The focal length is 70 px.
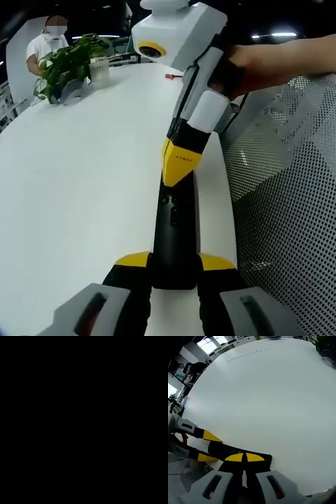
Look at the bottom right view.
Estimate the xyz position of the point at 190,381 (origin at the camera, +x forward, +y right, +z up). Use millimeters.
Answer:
(1467, -1881, 1223)

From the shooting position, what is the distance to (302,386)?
0.139 metres

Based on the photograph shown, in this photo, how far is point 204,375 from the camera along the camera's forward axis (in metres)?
0.510

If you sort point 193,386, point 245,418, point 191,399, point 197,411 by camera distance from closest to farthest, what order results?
1. point 245,418
2. point 197,411
3. point 191,399
4. point 193,386

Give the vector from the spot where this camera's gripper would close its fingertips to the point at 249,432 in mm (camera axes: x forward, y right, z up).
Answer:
(20, -4, 29)

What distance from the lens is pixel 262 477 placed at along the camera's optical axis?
0.048 meters

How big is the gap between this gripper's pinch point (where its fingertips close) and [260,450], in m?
0.016

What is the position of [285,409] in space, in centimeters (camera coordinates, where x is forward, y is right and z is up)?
(13.9, 6.8, 2.1)

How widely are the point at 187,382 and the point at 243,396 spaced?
249.5cm

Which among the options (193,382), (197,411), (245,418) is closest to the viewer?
(245,418)

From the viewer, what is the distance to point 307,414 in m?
0.118

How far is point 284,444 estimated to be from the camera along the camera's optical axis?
0.386ft

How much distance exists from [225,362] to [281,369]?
45.0 centimetres

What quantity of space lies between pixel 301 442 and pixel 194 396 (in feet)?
1.922

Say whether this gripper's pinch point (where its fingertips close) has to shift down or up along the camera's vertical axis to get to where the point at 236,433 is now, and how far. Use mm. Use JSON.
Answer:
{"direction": "up", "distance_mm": 25}

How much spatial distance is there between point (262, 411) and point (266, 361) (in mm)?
227

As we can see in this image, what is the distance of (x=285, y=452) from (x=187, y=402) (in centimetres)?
67.0

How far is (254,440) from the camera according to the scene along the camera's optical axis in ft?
0.457

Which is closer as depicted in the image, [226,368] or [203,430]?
[203,430]

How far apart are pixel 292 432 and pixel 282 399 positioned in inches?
2.83

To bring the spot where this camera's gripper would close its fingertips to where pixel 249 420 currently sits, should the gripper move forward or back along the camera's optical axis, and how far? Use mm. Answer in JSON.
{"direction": "forward", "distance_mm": 30}

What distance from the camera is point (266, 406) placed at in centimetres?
15.6

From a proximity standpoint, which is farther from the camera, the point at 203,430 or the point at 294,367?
the point at 294,367

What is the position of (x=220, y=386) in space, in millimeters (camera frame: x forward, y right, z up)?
(258, -124, 137)

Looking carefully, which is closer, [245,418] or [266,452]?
[266,452]

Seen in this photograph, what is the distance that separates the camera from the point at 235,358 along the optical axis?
347 mm

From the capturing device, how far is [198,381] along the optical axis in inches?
20.25
